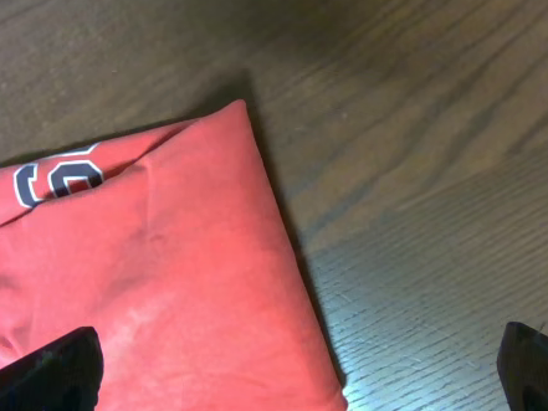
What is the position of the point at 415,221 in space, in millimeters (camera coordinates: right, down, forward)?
(78, 9, 218)

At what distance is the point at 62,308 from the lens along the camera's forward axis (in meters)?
0.216

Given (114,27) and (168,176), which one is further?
(114,27)

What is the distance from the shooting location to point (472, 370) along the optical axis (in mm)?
222

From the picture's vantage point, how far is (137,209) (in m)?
0.210

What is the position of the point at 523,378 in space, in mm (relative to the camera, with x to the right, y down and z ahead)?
(52, 36, 80)

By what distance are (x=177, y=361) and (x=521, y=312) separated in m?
0.190

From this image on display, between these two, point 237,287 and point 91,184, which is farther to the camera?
point 91,184

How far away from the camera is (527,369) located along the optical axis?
0.257 ft

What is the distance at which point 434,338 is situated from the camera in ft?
0.732

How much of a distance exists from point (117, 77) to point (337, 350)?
198mm

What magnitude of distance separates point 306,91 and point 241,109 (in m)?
0.043

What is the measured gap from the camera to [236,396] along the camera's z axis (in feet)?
0.693

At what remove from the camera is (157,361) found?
21.2cm

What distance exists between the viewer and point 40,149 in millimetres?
239

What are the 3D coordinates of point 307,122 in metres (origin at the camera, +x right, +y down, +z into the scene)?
(0.019, -0.045, 0.220)

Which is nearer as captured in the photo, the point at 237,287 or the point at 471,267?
the point at 237,287

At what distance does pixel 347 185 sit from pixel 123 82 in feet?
0.449

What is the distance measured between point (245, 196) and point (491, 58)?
0.486 feet

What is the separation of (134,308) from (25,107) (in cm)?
13.4

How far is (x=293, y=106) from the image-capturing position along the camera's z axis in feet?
0.722
